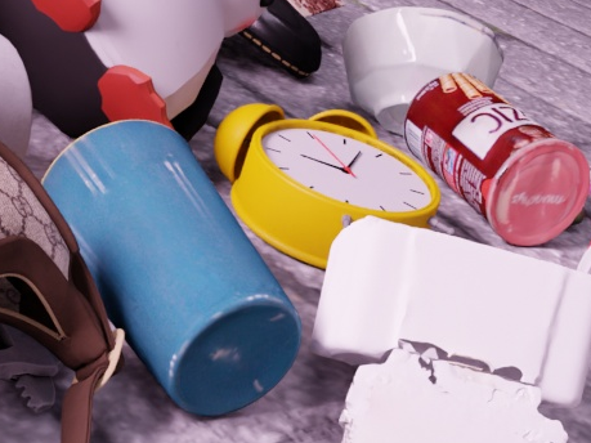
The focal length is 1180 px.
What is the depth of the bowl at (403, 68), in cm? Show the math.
Endpoints: (344, 58), (503, 58)
True size ~ 11.4 cm
Size in the image = 503 - 344 = 159 px
Distance = focal length * true size / size in the image = 1180 * 11.4 / 159 = 84.6 cm
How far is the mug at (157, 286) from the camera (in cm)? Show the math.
Endpoints: (86, 133), (258, 398)
True size ~ 13.2 cm
Size in the image = sqrt((258 - 86)**2 + (398 - 133)**2) = 316 px
Distance = focal length * true size / size in the image = 1180 * 13.2 / 316 = 49.3 cm
